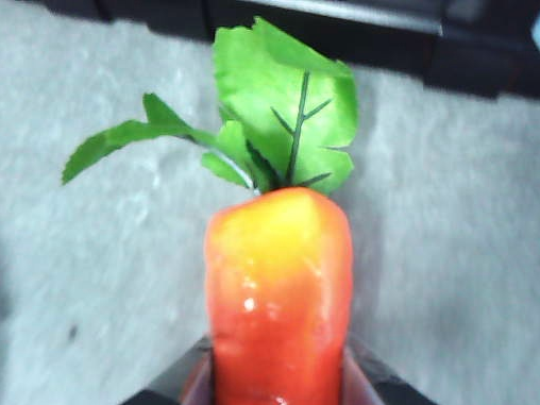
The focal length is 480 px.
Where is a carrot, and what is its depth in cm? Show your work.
Position in the image: (277, 249)
Endpoints: (214, 350), (342, 346)
Span in pixels = √((342 − 214)² + (350 − 346)²) = 128 px
True span ≈ 3.1 cm
Depth = focal length × true span / span in pixels = 480 × 3.1 / 128 = 11.6 cm
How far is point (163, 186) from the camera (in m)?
0.160
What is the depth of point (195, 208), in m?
0.158
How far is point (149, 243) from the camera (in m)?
0.157
